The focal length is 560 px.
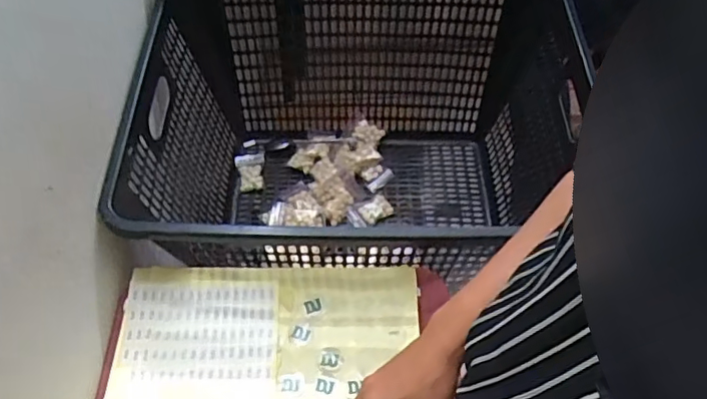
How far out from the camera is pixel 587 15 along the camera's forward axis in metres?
0.859

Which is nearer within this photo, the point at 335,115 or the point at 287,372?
the point at 287,372

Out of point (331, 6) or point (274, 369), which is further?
point (331, 6)

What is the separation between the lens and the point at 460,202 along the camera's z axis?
0.960 meters

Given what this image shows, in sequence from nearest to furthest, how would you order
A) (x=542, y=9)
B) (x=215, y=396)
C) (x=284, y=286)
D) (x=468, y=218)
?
(x=215, y=396), (x=284, y=286), (x=542, y=9), (x=468, y=218)

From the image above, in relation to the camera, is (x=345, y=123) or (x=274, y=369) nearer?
(x=274, y=369)

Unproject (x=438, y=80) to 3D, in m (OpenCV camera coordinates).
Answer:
(0.145, -0.203, 0.962)

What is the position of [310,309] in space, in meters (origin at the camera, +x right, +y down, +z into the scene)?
(-0.048, 0.125, 0.639)

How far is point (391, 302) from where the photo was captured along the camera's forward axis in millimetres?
640

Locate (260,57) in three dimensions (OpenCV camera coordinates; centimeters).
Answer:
(-15.1, -23.1, 91.3)

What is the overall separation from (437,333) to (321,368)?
19.1 cm

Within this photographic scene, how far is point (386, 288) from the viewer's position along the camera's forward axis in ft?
2.122

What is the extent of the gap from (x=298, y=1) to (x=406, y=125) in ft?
0.997

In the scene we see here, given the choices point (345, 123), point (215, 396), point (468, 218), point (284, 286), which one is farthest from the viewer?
point (345, 123)

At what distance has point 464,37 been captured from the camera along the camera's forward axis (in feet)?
2.917

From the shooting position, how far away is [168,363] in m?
0.593

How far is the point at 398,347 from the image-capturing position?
2.015 feet

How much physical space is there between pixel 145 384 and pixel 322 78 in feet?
1.877

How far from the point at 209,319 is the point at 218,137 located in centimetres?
40.2

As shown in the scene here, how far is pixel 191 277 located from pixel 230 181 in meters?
0.378

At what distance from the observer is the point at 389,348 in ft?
2.013

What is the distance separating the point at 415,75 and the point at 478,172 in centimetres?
20.4

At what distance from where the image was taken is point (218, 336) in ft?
2.014
